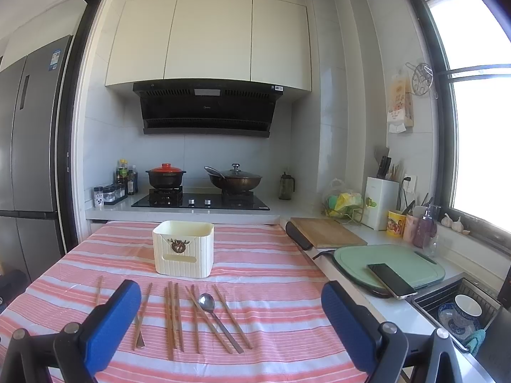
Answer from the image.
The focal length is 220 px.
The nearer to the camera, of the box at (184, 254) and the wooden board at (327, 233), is the box.
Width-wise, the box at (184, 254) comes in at 16.6cm.
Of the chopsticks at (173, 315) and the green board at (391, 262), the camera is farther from the green board.
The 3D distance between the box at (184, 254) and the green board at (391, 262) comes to 61.4cm.
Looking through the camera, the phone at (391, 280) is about 41.4cm away.
